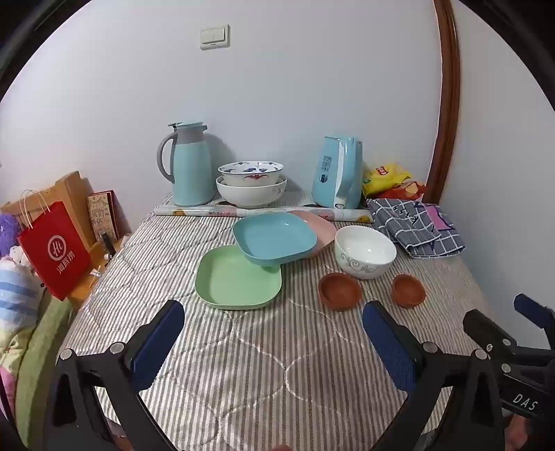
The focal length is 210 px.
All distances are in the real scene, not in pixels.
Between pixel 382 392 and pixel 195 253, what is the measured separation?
1.386ft

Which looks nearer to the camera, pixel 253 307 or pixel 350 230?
pixel 253 307

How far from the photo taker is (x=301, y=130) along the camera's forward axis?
0.59 m

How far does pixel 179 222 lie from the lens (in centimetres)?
52.5

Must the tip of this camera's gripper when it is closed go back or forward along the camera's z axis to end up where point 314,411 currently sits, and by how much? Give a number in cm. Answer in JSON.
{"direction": "forward", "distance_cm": 6.6}

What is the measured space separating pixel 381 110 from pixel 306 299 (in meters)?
0.63

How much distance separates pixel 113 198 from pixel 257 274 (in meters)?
0.76

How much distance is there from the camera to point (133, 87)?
46.4cm

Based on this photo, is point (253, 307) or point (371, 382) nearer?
point (371, 382)

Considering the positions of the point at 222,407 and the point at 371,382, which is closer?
the point at 222,407

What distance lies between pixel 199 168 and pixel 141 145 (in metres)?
0.30

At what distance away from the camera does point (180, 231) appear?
1.613 ft

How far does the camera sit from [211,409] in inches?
7.60

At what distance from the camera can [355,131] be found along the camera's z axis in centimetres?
58.8

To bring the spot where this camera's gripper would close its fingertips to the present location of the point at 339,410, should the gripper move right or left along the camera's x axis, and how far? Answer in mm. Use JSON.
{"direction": "right", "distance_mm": 82}

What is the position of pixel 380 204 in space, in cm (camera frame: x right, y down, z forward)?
(27.4, -9.5, 49.6)

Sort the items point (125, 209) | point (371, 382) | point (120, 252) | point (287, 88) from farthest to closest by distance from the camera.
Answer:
1. point (125, 209)
2. point (287, 88)
3. point (120, 252)
4. point (371, 382)

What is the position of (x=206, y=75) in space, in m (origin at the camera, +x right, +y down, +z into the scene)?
(-0.206, -0.508, 0.481)

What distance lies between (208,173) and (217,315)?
16.65 inches

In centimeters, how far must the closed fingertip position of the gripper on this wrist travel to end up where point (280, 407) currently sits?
18.2

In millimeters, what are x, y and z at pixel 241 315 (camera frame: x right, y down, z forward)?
(-51, 116, 315)

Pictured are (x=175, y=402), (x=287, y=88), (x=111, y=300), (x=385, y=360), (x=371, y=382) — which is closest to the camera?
(x=385, y=360)

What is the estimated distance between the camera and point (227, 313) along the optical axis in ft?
1.04

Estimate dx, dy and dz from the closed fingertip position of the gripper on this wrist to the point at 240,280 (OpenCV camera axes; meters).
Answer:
(-0.059, 0.035, 0.241)

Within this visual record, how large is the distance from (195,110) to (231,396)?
0.72m

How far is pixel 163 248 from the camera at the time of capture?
0.44 metres

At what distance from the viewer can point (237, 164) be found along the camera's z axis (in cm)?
62.7
